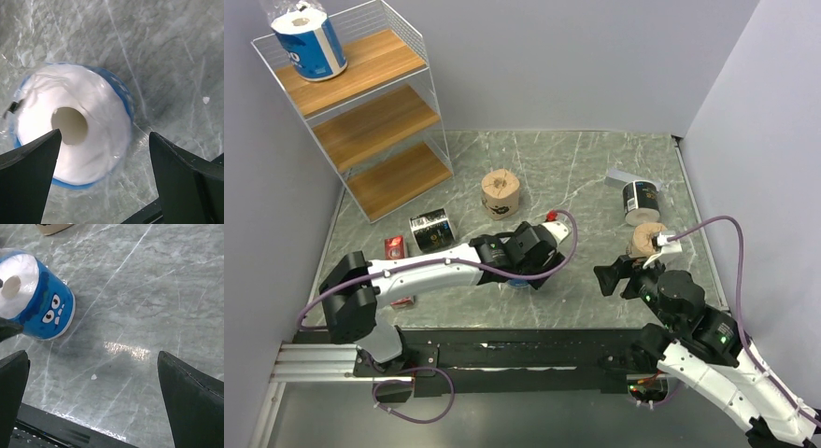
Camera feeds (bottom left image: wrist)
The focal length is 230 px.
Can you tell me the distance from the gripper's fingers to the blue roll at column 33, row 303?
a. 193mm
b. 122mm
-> a. 193mm
